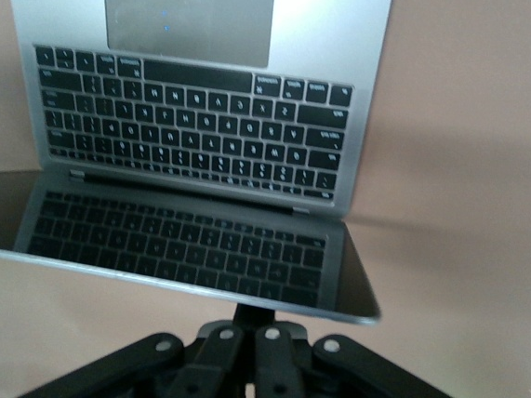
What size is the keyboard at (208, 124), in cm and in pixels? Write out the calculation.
Real span ≈ 27.6 cm
Edges: (42, 100), (343, 144)
Span in pixels = sqrt((343 - 42)^2 + (144 - 100)^2) = 304 px
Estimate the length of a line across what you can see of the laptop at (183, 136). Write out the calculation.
Real span ≈ 30.9 cm
Edges: (34, 136), (363, 136)
Span in pixels = 363 - 34 = 329 px
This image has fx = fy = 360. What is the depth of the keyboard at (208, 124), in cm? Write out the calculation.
Depth = focal length * real span / span in pixels = 360 * 27.6 / 304 = 32.7 cm
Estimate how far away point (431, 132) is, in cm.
29.7
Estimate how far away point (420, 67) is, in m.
0.280
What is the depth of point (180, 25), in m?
0.286
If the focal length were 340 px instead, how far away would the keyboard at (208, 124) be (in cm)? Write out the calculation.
Depth = focal length * real span / span in pixels = 340 * 27.6 / 304 = 30.9 cm
